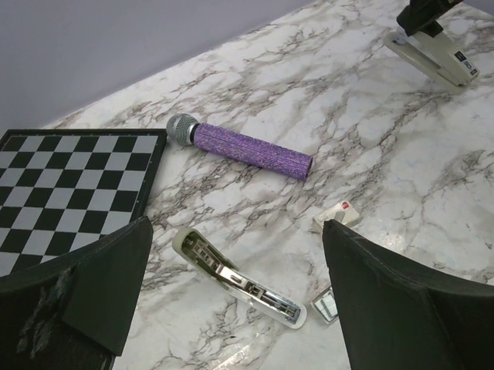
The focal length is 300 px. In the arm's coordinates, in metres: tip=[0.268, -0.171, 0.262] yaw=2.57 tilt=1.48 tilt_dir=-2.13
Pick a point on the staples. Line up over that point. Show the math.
Staples: pixel (325, 305)
Spot straight below the gripper: (270, 323)
Error right in the image ≈ 0.065 m
Error up in the image ≈ 0.016 m
Image right, in the arm's axes = (cos(yaw), sin(yaw)) = (cos(2.57), sin(2.57)) = (-0.841, 0.541)
Image up, in the arm's axes = (-sin(yaw), cos(yaw)) = (-0.541, -0.841)
Move = error right × image right + error up × image up = 0.065 × (-0.841, 0.541) + 0.016 × (-0.541, -0.841) = (-0.063, 0.022) m
New position = tip + move = (0.268, -0.171) + (-0.063, 0.022) = (0.205, -0.149) m
Distance to move = √((-0.063)² + 0.022²) = 0.067 m
Already lined up (within 0.02 m)? 0.067 ≥ 0.02, so no
